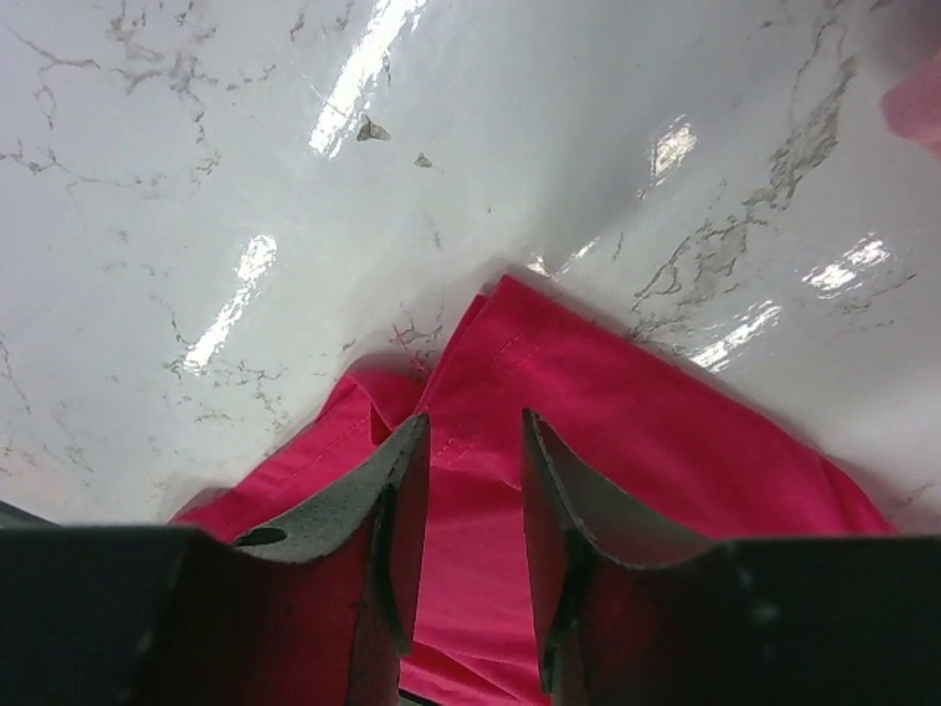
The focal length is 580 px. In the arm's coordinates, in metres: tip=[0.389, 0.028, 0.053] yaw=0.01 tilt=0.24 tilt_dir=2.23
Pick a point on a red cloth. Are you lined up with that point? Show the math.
Red cloth: pixel (671, 440)
Where the gripper would land: (490, 343)
Gap right in the picture ≈ 0.061 m
Gap up in the picture ≈ -0.033 m
Picture right, in the arm's axes = (cos(yaw), sin(yaw)) = (cos(0.01), sin(0.01)) = (1.000, 0.010)
Picture up, in the arm's axes = (-sin(yaw), cos(yaw)) = (-0.010, 1.000)
Move = gap right · picture right + gap up · picture up = 0.061 · (1.000, 0.010) + (-0.033) · (-0.010, 1.000) = (0.061, -0.032) m
New position = tip + move = (0.389, 0.028) + (0.061, -0.032) = (0.450, -0.004) m
Distance to move = √(0.061² + (-0.032)²) = 0.069 m
Lined up (within 0.02 m)? 0.069 ≥ 0.02, so no
